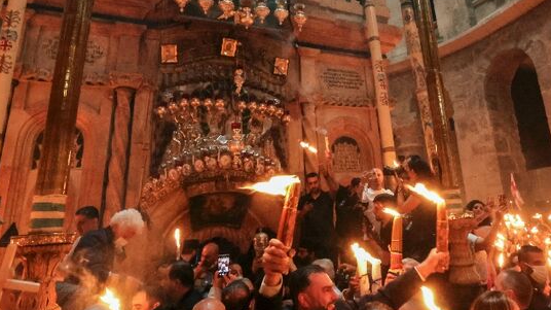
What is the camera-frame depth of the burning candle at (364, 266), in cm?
285.7
